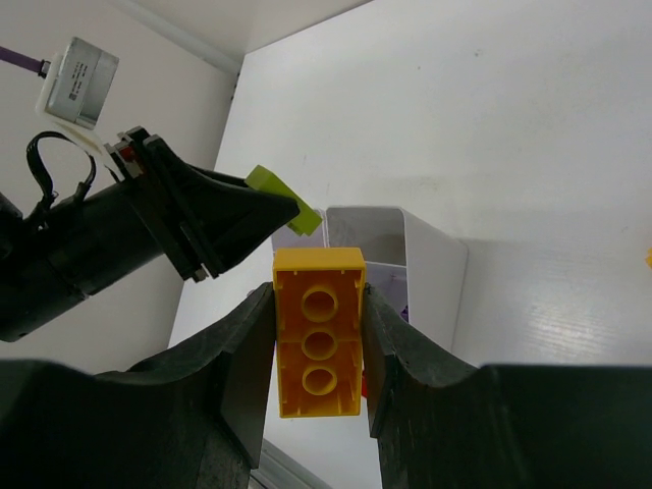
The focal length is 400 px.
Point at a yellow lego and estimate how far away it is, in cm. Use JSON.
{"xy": [318, 280], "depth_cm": 13.6}
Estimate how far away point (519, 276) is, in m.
0.390
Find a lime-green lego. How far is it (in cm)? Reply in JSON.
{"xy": [261, 178], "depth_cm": 30.5}
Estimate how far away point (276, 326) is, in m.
0.138
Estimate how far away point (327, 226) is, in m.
0.405
